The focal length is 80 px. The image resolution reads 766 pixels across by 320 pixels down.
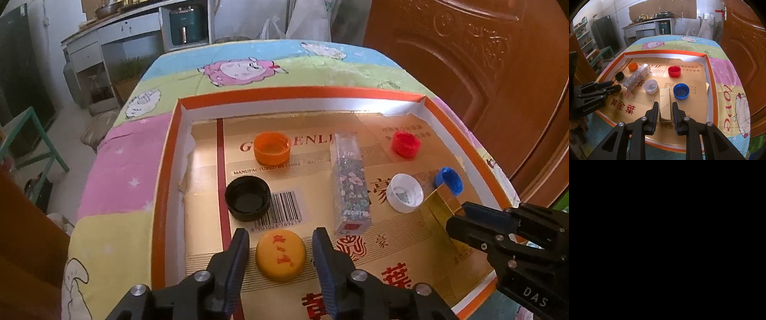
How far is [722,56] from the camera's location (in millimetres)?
242

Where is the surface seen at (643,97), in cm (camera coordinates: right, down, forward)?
(-4.6, 2.7, 15.3)

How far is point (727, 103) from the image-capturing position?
123 mm

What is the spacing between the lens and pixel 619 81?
7.61 inches

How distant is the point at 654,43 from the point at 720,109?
0.390 metres

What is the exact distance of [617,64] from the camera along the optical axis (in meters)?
0.234

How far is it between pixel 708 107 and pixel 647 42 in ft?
1.430

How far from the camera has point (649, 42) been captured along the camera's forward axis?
0.369 m

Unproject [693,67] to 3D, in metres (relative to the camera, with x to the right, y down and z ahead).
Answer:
(0.072, -0.044, 0.190)

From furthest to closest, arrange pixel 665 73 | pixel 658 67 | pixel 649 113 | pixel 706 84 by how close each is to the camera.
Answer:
pixel 658 67 > pixel 665 73 > pixel 706 84 > pixel 649 113

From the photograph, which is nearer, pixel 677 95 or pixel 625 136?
pixel 625 136

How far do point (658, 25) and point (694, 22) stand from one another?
858 millimetres

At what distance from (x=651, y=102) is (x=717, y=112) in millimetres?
120

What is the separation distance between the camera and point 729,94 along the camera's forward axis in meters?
0.135

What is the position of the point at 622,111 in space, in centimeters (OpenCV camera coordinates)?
(-9.3, 5.9, 13.6)

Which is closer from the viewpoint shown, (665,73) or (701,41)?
(665,73)

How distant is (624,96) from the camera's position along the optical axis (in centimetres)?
16.0

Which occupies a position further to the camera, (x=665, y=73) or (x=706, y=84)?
(x=665, y=73)

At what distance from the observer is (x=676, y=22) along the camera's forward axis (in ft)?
4.427

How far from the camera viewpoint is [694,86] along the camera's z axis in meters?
0.153

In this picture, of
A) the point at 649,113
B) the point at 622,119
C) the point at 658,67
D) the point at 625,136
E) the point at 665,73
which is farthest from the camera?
the point at 658,67

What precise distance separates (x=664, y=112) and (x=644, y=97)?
0.060 m

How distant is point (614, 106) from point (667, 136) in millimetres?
134
